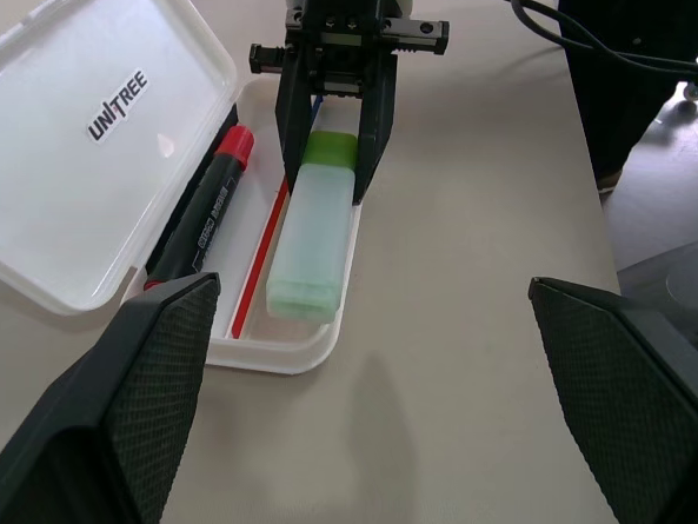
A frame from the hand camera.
Query: What's the 3D distance point (223,206) to the mint-green highlighter at (312,233)?
Result: I get 0.069 m.
Query: How far back from the lens is the mint-green highlighter at (312,233)?
Result: That's 0.190 m.
Query: Depth reading at point (223,206)?
Result: Approximately 0.236 m.
Query: How far does the camera sit from point (441,24)?
Result: I'd estimate 0.204 m.
